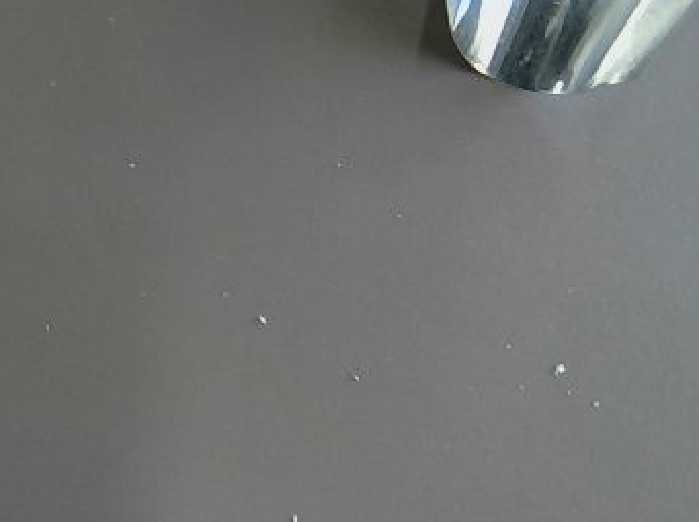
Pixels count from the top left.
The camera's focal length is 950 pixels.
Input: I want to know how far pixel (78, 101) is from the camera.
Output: About 31.1 centimetres.
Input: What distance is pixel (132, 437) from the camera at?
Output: About 31.7 centimetres.
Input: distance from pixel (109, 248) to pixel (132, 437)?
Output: About 6.5 centimetres.
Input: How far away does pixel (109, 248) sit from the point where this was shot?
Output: About 31.4 centimetres.
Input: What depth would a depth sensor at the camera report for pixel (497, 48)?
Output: About 31.6 centimetres.
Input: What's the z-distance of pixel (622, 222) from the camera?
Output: About 33.6 centimetres.
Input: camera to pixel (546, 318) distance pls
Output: About 33.4 centimetres.
